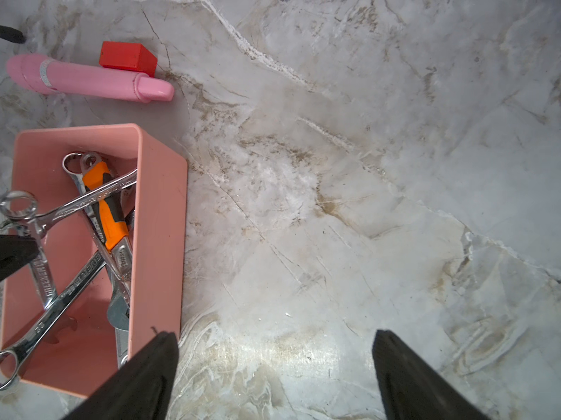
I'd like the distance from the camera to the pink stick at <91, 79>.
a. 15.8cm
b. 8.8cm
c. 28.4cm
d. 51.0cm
c
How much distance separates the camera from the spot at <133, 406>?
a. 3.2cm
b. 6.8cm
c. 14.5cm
b
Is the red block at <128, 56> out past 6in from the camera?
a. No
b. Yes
b
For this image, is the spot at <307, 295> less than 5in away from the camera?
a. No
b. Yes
a
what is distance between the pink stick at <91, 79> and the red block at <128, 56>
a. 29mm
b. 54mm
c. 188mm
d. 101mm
b
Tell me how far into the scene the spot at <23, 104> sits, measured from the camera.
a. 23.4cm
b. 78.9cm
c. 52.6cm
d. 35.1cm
d
